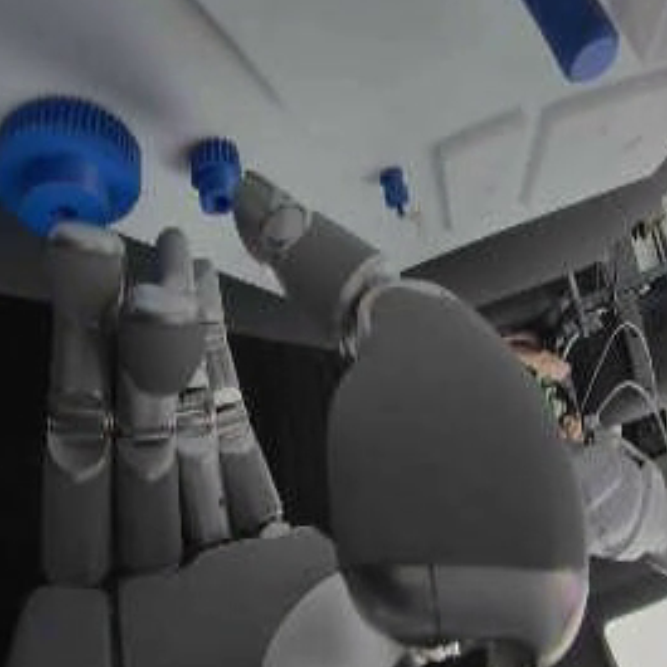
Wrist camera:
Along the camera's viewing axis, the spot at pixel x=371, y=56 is 10.9 cm out.
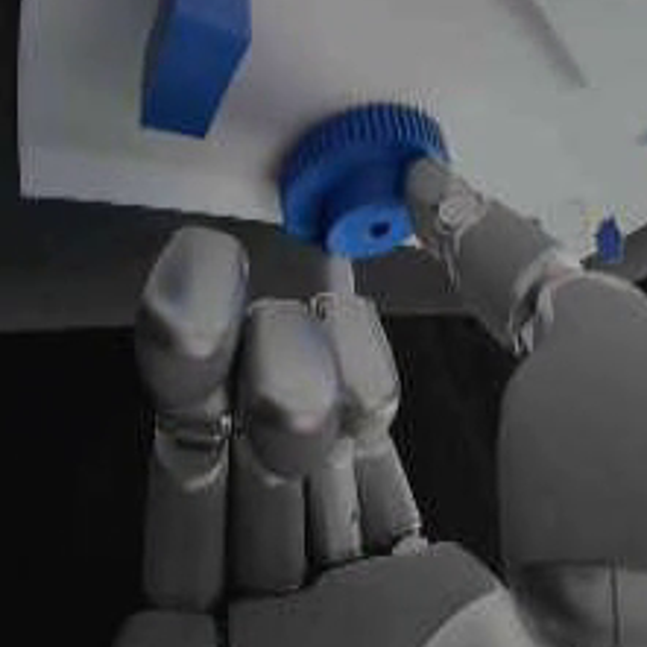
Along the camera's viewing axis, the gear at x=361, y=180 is 11.3 cm out.
